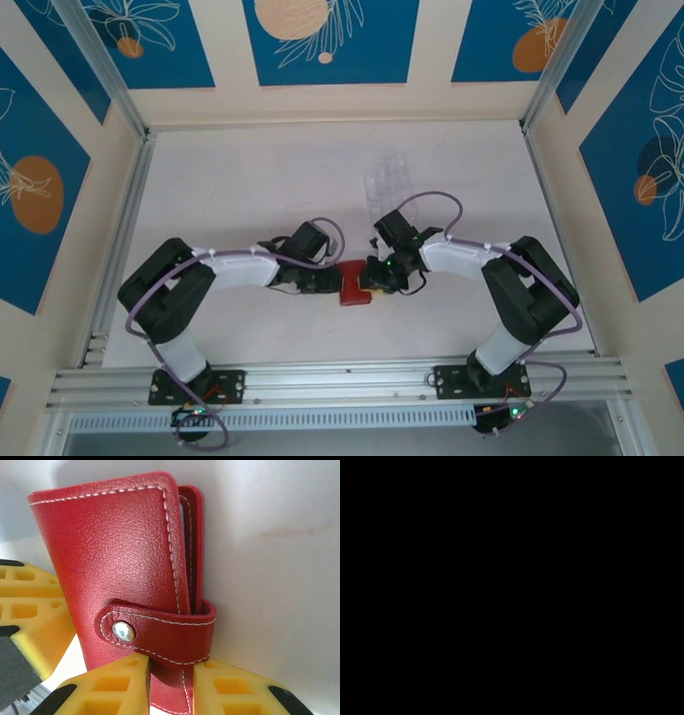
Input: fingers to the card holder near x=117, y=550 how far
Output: 0.055 m
